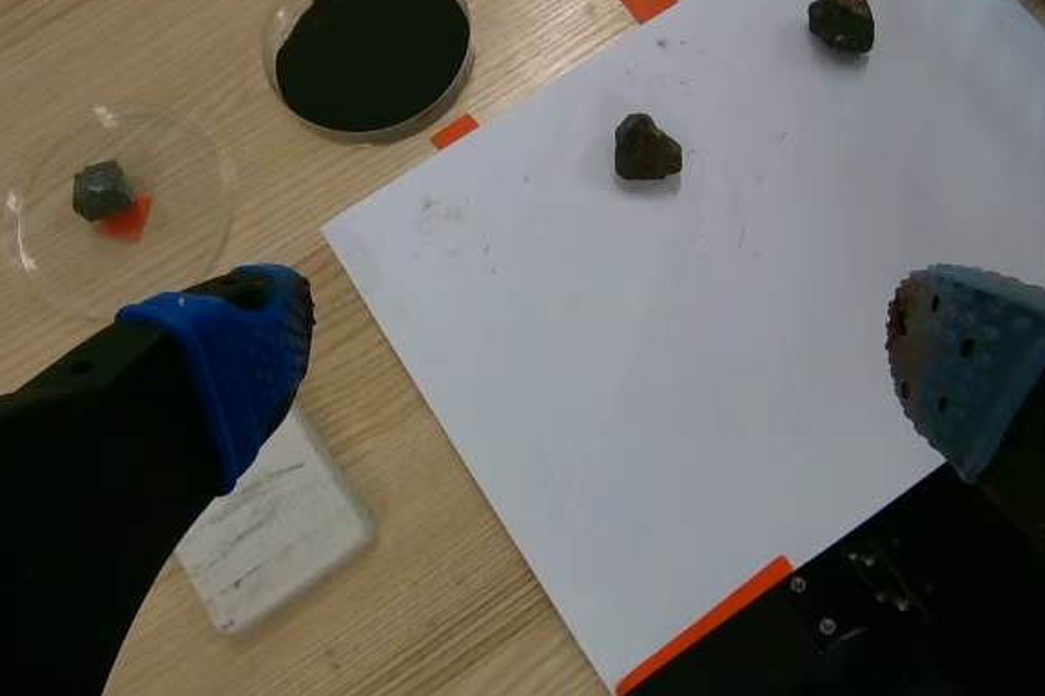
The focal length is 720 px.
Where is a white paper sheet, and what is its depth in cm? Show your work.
Location: (650, 363)
Edges: (631, 33), (914, 481)
Apparent size = sqrt((914 - 631)^2 + (481 - 33)^2) = 530 px
Real size: about 21.0 cm
Depth = focal length * real size / apparent size = 720 * 21.0 / 530 = 28.5 cm
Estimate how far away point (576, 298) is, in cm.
27.9
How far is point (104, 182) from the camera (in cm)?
27.6
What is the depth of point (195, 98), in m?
0.306
